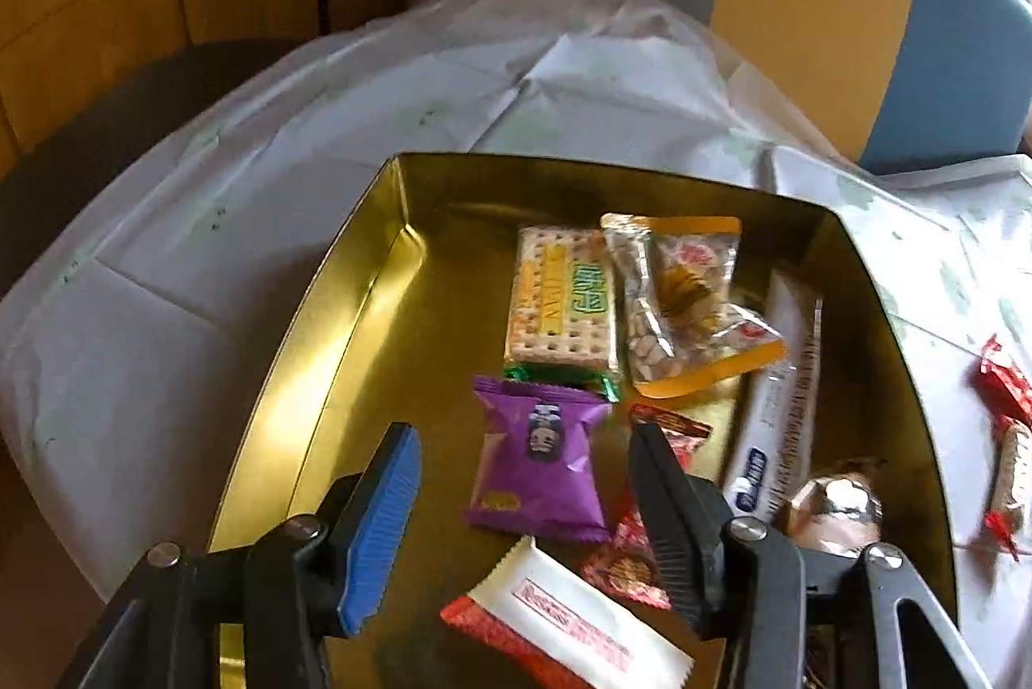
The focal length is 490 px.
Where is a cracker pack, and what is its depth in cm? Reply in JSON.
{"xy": [563, 296], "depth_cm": 23.4}
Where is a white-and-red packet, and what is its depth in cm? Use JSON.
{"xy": [583, 631], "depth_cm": 14.4}
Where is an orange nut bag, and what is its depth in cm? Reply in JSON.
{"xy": [687, 304], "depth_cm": 23.1}
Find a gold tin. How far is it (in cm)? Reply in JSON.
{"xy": [344, 350], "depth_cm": 24.0}
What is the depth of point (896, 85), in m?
0.680
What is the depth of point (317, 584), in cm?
6.4
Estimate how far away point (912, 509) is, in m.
0.151
